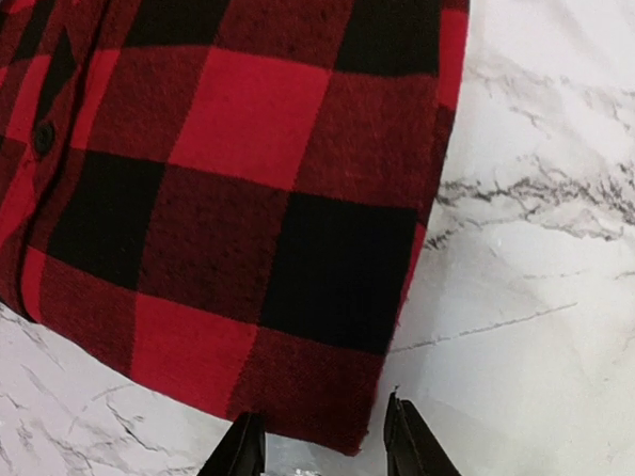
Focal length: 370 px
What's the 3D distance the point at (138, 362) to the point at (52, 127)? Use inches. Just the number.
3.7

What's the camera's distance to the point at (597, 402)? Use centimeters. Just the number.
9.1

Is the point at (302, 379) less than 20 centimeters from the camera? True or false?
true

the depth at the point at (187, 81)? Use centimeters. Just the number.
10.7

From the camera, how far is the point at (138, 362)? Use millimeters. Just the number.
106

